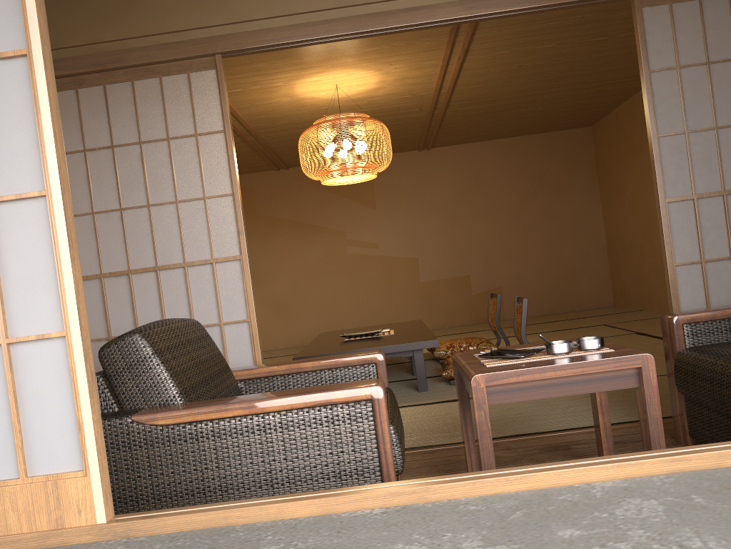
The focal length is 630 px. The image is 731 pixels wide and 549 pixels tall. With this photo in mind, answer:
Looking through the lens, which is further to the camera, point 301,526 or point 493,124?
point 493,124

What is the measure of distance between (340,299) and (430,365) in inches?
138

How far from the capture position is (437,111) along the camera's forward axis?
680cm

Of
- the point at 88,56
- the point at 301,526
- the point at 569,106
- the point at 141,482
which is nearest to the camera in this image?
the point at 301,526

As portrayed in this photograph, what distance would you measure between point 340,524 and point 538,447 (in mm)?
1769

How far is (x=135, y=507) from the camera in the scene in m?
1.78

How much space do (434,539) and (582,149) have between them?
851 cm

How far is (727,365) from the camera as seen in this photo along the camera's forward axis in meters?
2.07

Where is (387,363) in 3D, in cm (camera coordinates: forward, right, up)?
(601, 21, -72)

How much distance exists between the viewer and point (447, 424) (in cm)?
336

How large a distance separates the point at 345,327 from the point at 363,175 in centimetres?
351

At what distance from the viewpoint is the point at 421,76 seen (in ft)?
18.0

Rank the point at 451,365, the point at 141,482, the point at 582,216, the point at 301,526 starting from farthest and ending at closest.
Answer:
the point at 582,216 → the point at 451,365 → the point at 141,482 → the point at 301,526

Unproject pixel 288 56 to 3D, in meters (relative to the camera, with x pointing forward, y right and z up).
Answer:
(4.60, -0.56, 1.68)

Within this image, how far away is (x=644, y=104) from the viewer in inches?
114

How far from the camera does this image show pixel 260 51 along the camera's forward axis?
116 inches

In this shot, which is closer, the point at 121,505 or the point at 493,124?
the point at 121,505

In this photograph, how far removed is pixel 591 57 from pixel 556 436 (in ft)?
13.1

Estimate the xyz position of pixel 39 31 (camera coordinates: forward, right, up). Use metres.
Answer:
(1.26, -0.65, 0.51)

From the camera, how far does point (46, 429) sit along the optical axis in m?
2.73

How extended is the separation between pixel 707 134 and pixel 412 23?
1.82 metres

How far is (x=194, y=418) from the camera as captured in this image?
177 cm
